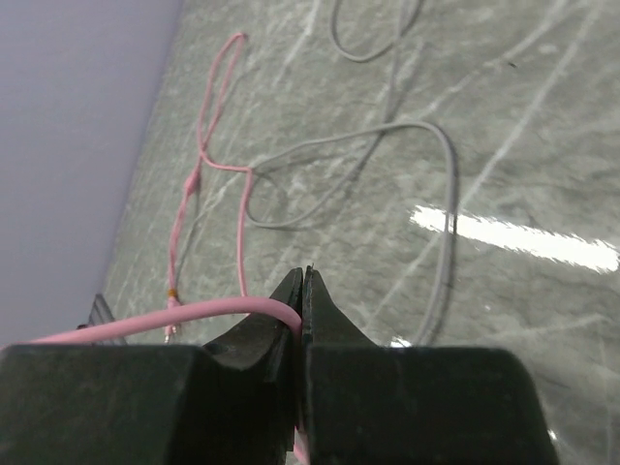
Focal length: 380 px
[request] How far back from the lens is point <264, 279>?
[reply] 33.8 cm.
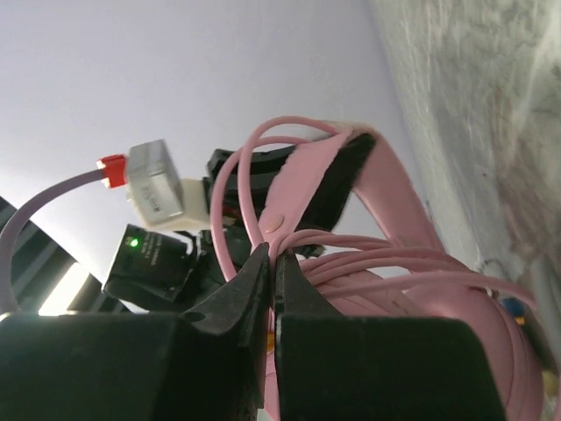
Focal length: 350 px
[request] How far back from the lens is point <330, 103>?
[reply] 57.9 cm.
